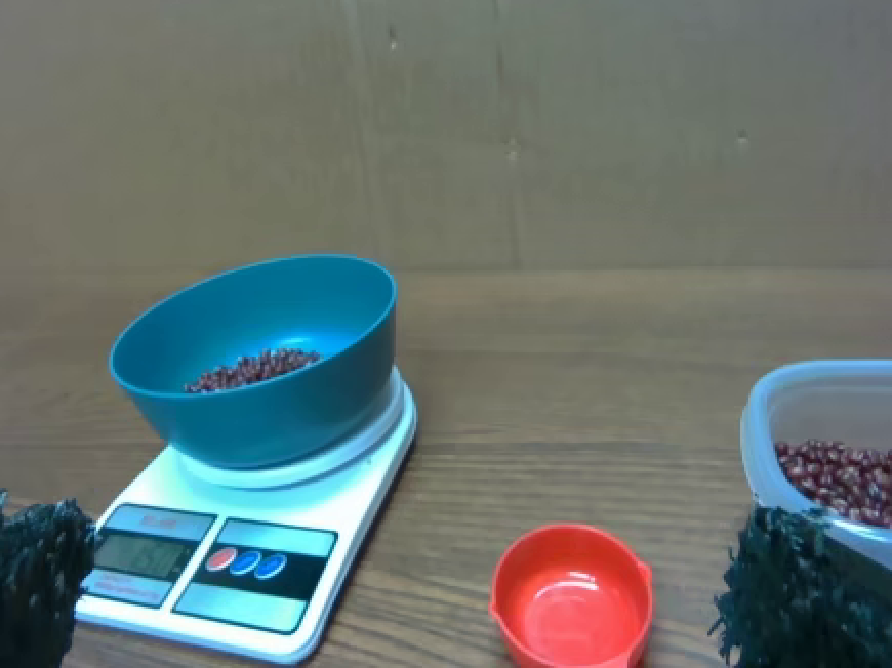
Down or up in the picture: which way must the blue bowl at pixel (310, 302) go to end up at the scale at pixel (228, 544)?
Down.

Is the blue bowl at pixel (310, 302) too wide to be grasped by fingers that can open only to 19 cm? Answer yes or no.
No.

